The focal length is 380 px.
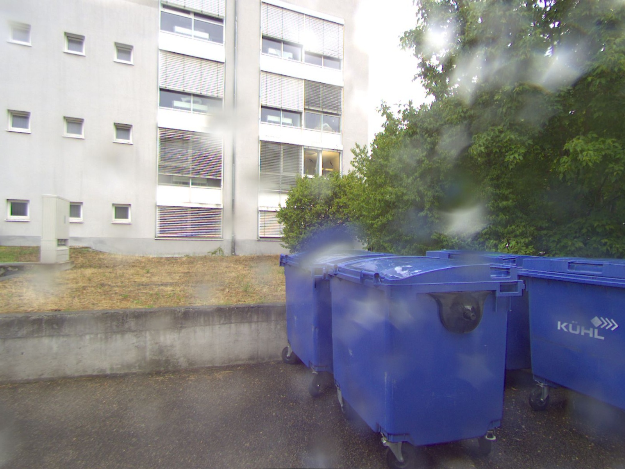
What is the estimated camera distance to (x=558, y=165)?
5.89 meters

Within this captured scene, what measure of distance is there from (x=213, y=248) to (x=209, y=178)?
3129mm

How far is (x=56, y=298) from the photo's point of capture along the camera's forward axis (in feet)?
15.8

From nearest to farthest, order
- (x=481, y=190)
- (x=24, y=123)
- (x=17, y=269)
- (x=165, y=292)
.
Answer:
(x=165, y=292) < (x=481, y=190) < (x=17, y=269) < (x=24, y=123)

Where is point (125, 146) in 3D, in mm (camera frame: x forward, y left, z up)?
(15032, 7427, 3350)

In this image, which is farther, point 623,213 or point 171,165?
point 171,165

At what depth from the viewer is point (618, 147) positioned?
590cm

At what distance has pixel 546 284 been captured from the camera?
10.9 feet

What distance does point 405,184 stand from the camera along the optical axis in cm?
857

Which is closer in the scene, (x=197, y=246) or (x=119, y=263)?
(x=119, y=263)

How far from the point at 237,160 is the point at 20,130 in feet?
26.2

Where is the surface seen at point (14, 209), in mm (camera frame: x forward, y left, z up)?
(13637, 10805, 858)

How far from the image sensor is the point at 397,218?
996 cm

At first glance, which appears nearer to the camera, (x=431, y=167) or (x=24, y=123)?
(x=431, y=167)

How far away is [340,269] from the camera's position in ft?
9.76

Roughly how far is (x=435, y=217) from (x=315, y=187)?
6189 mm

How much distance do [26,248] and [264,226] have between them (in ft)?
29.3

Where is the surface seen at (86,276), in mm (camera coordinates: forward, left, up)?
(7094, 4242, -765)

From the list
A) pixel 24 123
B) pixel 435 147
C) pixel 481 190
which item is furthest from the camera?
pixel 24 123

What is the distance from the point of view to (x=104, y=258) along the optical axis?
1066cm

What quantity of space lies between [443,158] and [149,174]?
1209cm

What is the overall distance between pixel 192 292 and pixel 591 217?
22.0 feet

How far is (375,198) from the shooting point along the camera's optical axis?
846 cm
